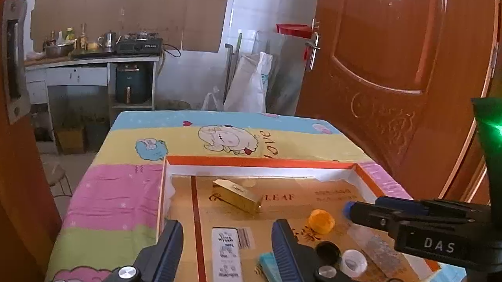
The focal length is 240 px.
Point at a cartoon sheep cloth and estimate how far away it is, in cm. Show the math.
Position in the image: (230, 139)
Opposite edges: (198, 135), (258, 143)
Size in the image = √((258 − 198)² + (143 − 135)²) = 61 px
True size ≈ 10.9 cm
Distance = focal length × true size ÷ size in the image = 240 × 10.9 ÷ 61 = 42.9 cm
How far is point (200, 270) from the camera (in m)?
0.201
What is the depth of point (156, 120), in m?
0.479
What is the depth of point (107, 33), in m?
1.600
